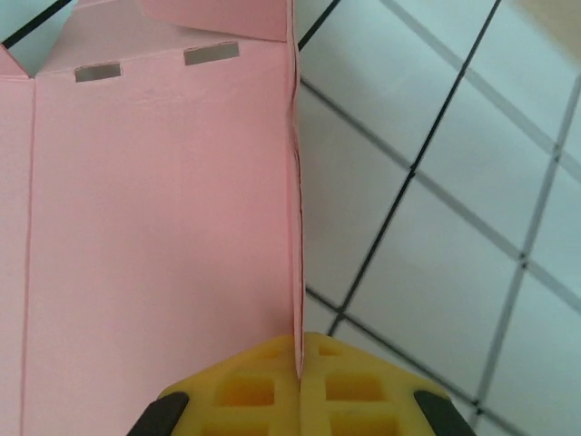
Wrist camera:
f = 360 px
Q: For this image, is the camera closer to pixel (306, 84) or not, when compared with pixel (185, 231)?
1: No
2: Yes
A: 1
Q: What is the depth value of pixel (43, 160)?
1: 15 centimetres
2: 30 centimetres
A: 1
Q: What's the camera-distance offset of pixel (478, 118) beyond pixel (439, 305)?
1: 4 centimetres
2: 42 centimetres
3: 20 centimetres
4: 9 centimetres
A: 1
